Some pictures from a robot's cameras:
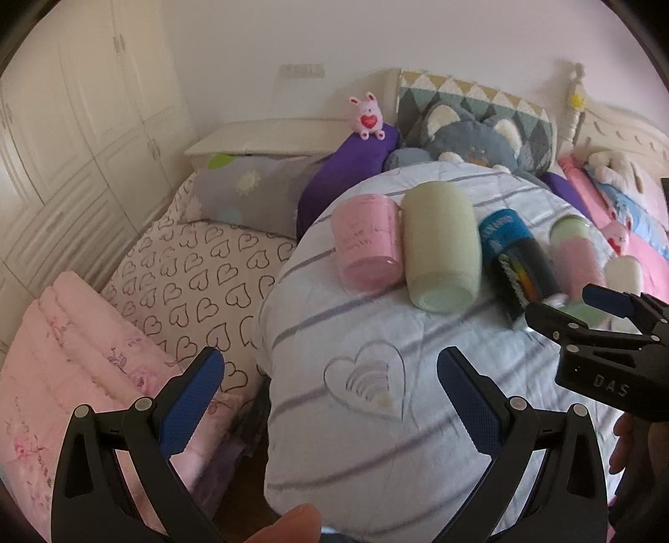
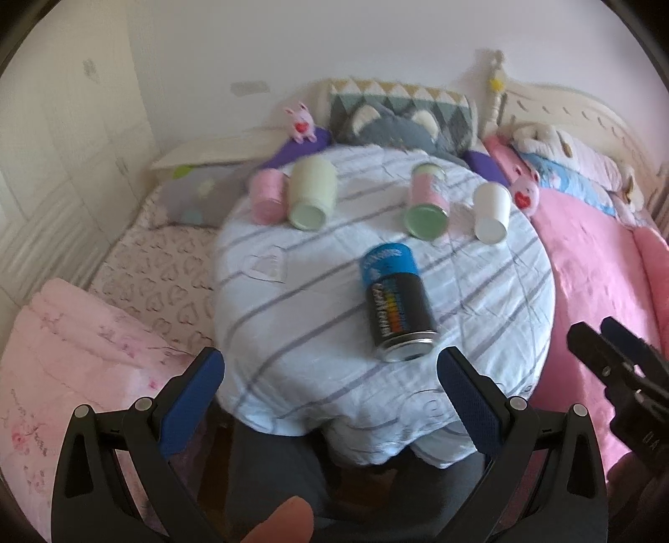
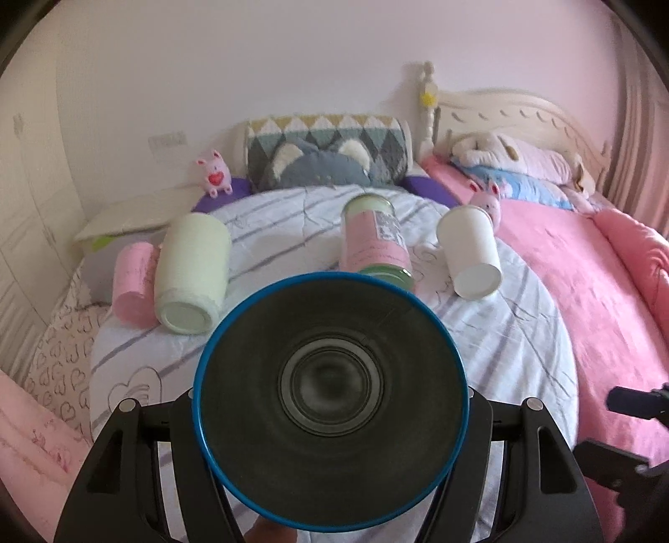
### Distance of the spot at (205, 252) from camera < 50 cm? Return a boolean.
True

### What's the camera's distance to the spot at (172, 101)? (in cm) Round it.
It's 91 cm away.

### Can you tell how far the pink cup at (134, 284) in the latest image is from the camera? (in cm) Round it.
That's 19 cm.

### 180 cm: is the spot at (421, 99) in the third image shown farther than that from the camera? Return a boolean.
False

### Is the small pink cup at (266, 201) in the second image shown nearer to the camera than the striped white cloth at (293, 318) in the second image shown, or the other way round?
The striped white cloth is nearer the lens.

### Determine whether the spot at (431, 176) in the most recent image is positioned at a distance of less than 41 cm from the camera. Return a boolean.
False

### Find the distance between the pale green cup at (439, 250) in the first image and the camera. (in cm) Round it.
That's 19 cm.

